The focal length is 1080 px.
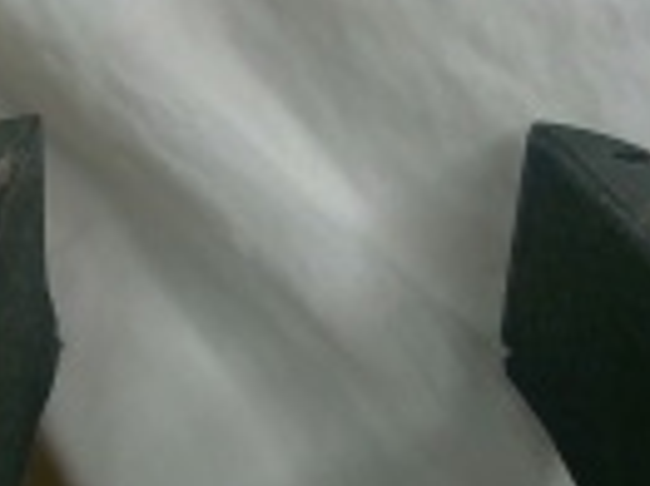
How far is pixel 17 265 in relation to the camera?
0.091 metres

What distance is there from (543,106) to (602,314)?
0.055 meters

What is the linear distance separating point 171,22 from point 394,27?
2.9 centimetres

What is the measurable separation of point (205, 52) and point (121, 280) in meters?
0.031

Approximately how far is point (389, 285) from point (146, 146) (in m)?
0.033

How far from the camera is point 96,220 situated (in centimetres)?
12.9

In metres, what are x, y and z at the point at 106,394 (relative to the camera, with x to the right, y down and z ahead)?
(-0.025, 0.017, 0.121)

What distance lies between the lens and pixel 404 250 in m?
0.129

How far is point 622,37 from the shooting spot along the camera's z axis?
0.511 ft

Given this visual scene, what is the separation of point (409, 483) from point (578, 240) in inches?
1.25

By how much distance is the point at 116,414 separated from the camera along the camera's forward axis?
120 mm

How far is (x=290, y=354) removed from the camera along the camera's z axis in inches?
4.74

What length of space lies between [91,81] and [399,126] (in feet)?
0.127

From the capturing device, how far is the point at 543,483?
0.111 m

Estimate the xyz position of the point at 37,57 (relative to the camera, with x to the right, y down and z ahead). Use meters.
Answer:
(-0.036, -0.023, 0.129)

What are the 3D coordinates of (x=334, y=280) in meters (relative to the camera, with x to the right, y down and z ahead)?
(0.001, 0.004, 0.120)

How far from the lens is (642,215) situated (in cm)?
9.3

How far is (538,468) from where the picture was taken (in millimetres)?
112
